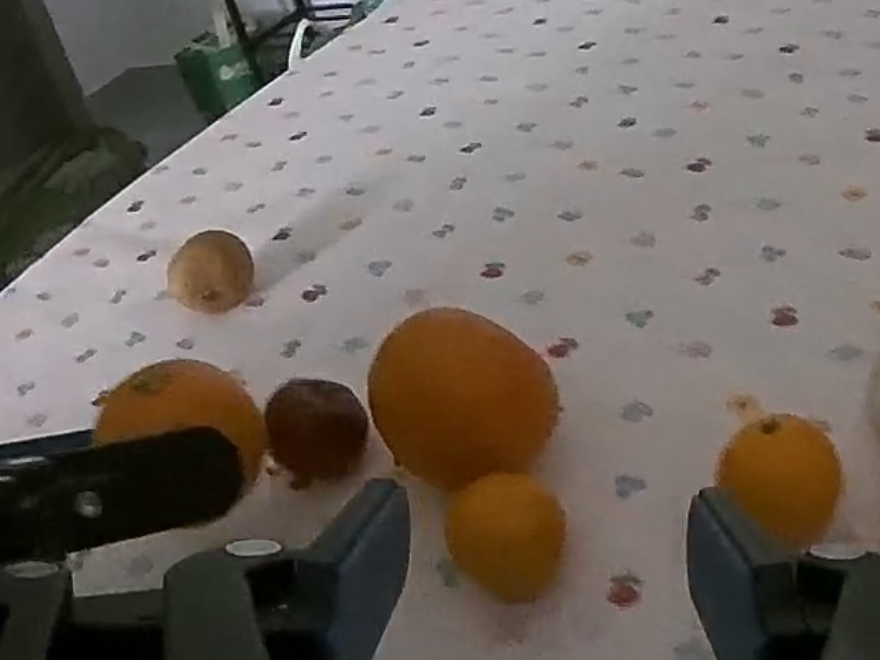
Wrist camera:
Operator: Scanning the image column by column from right to left, which do you reach first, the small orange at <778, 465> or the yellowish fruit at <465, 403>?
Robot: the small orange
Operator: If the small orange at <778, 465> were slid straight toward the yellowish fruit at <465, 403>, would it move right or left across the image?
Robot: left
